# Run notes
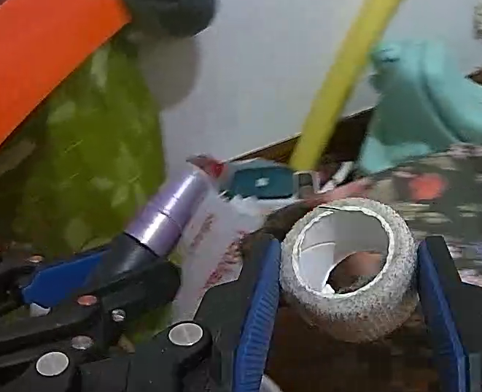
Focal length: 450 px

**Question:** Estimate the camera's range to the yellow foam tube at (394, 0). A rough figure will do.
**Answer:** around 81 cm

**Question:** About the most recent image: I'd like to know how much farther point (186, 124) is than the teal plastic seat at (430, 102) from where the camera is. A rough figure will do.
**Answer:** around 24 cm

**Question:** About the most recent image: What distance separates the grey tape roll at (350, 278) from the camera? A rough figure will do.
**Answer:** around 12 cm

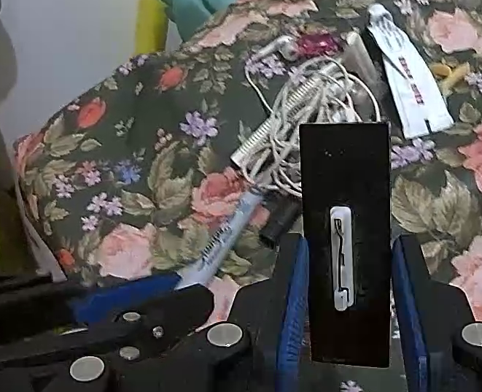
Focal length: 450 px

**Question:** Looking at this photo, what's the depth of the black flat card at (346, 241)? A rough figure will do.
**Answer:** around 12 cm

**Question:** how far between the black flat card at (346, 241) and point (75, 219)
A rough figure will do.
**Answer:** around 22 cm

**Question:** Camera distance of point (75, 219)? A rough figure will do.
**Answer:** around 29 cm

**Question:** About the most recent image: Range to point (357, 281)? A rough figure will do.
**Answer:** around 12 cm

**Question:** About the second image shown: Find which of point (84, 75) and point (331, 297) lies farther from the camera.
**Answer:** point (84, 75)

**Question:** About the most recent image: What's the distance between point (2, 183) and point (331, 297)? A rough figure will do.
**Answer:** around 103 cm

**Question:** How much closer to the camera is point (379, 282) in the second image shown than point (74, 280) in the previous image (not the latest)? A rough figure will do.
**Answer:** 7 cm

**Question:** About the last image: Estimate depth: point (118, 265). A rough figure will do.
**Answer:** around 25 cm

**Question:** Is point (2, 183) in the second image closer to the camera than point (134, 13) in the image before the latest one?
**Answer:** no

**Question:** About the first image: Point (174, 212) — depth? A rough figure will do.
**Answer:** around 19 cm

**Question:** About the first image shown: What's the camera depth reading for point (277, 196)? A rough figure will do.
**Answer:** around 95 cm

